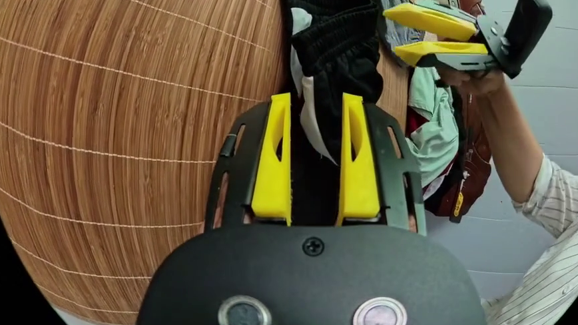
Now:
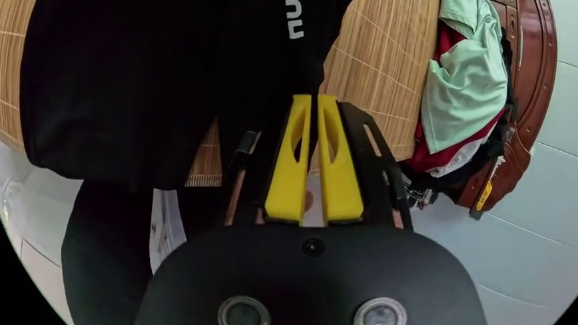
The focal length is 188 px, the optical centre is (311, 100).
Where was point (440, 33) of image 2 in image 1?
[409, 116]
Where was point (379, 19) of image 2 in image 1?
hidden
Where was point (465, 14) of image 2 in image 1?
[426, 102]
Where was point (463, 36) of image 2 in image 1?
[426, 119]
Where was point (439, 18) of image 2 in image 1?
[408, 106]
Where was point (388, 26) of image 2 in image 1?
hidden
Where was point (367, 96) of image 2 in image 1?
hidden
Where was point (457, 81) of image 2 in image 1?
[423, 152]
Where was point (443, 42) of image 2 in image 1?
[412, 122]
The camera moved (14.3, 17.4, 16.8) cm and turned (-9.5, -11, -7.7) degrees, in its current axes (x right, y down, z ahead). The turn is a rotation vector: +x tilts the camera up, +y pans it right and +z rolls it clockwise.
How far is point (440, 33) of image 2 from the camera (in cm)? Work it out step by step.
In image 1: (409, 116)
Lens distortion: too large to triangulate
Depth by eye ≈ 37.1 cm
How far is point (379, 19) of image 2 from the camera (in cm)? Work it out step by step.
In image 1: hidden, so can't triangulate
Depth by eye ≈ 23.1 cm
